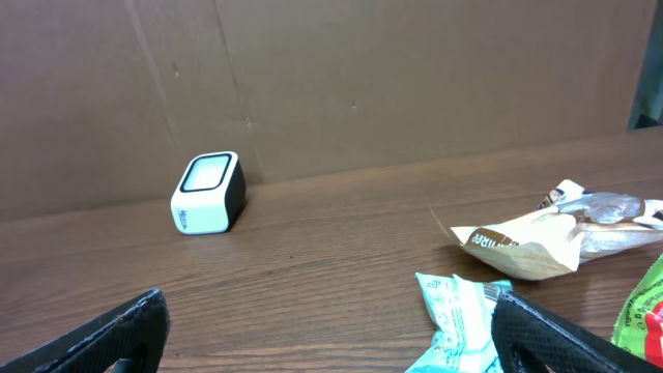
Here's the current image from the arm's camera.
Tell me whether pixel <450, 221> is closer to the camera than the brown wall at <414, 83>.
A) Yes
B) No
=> A)
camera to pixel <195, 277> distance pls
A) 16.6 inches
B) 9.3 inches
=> A)
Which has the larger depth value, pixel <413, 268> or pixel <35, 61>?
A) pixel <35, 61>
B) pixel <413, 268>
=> A)
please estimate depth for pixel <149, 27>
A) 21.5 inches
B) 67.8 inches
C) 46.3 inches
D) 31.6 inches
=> A)
